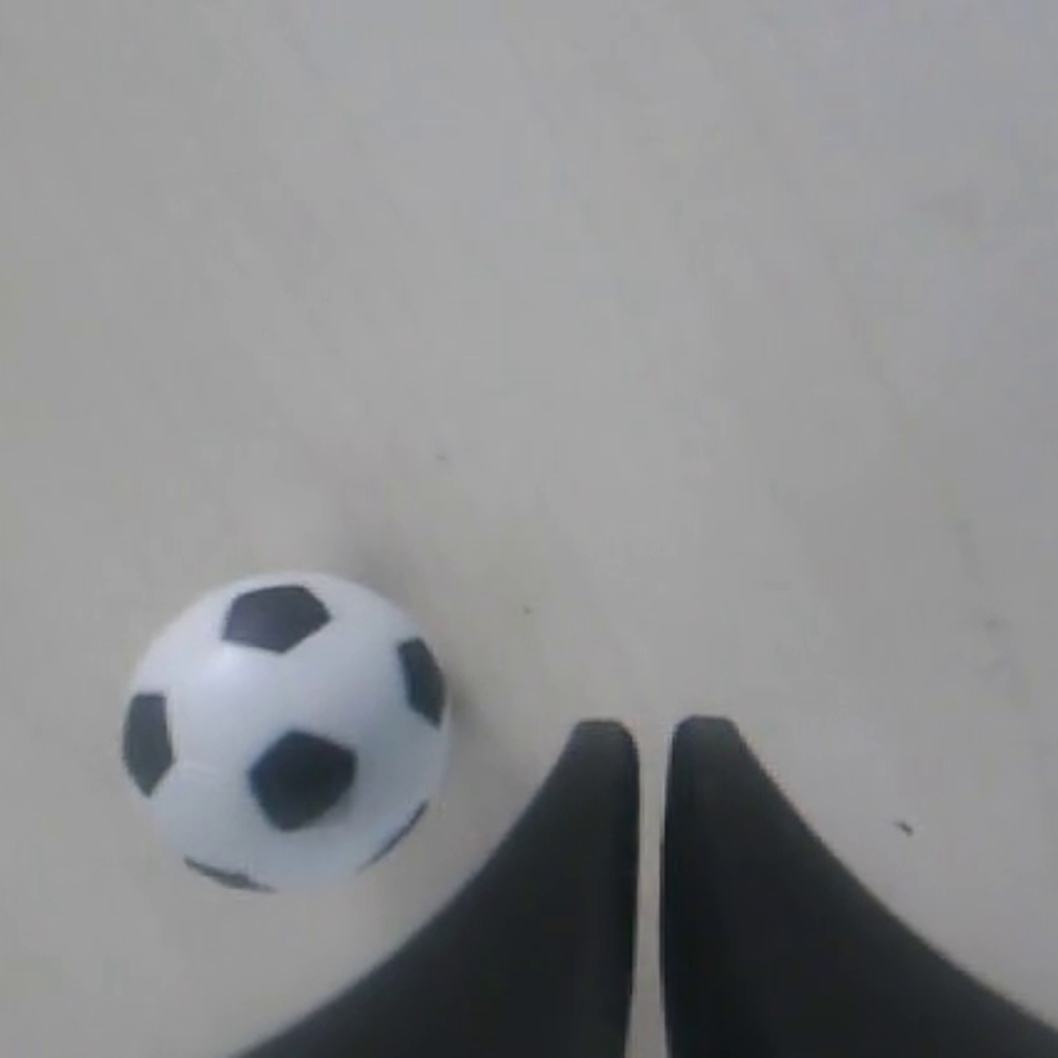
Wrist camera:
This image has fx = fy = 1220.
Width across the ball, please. Approximately 3.2 cm.
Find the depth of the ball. Approximately 12.0 cm.
